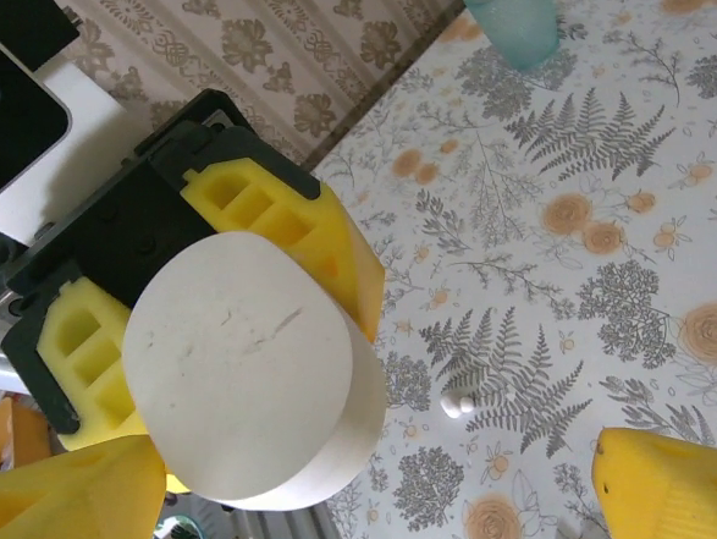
the case at pixel [242, 372] to the spot at [188, 139] straight line (centimeters): 8
nearer the camera, the spot at [225, 306] or the spot at [633, 273]: spot at [225, 306]
distant one of the spot at [188, 139], the case at pixel [242, 372]: spot at [188, 139]
measured depth of the spot at [208, 335] (centimeters): 10
